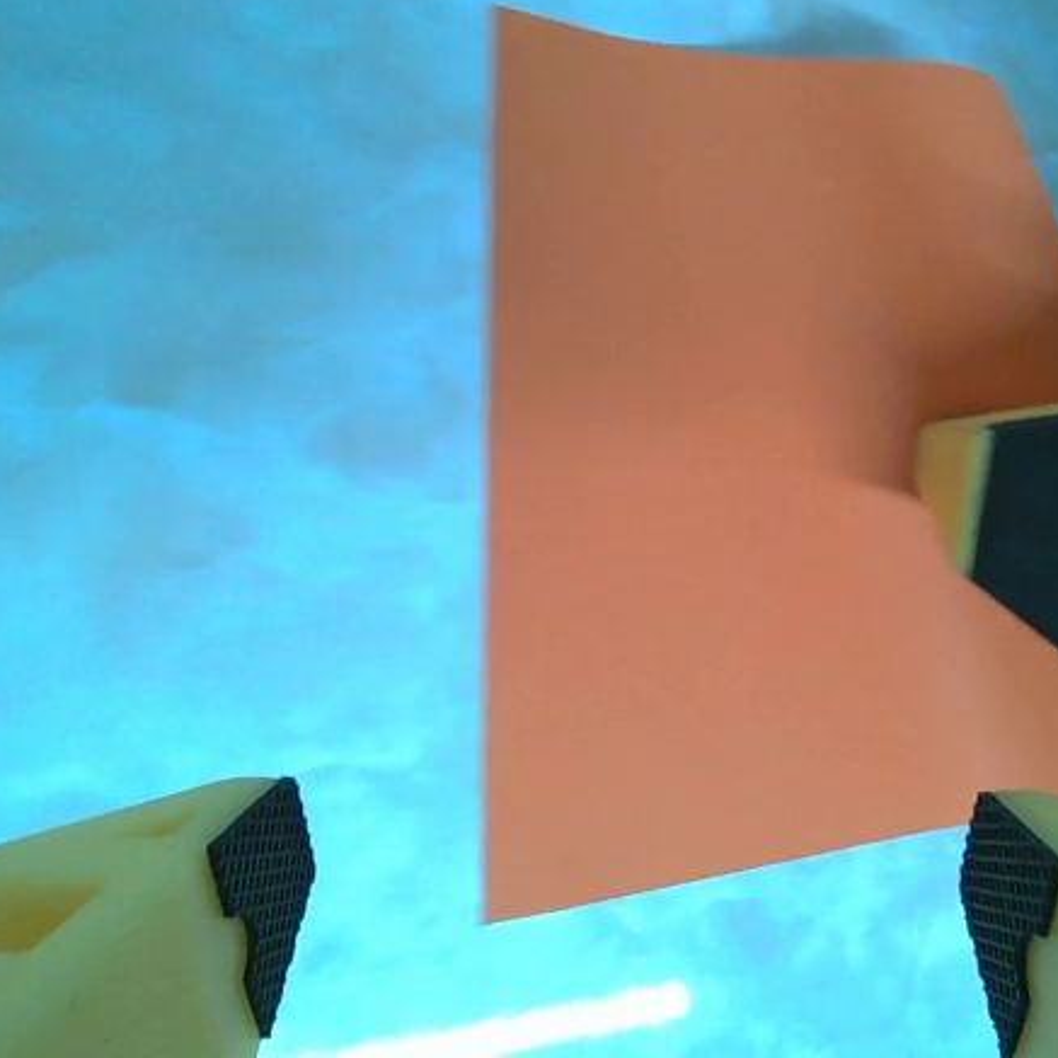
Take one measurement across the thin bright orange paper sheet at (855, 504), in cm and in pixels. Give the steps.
True span ≈ 20.5 cm
Opposite edges: (851, 846), (861, 61)
Span in pixels = √((861 − 851)² + (846 − 61)²) = 785 px
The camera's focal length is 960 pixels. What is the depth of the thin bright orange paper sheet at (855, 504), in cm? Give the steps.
Depth = focal length × true span / span in pixels = 960 × 20.5 / 785 = 25.1 cm
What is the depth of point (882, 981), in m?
0.25
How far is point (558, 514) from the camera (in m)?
0.21
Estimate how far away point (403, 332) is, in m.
0.19
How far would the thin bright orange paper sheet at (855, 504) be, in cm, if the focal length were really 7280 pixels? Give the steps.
Depth = focal length × true span / span in pixels = 7280 × 20.5 / 785 = 190.1 cm
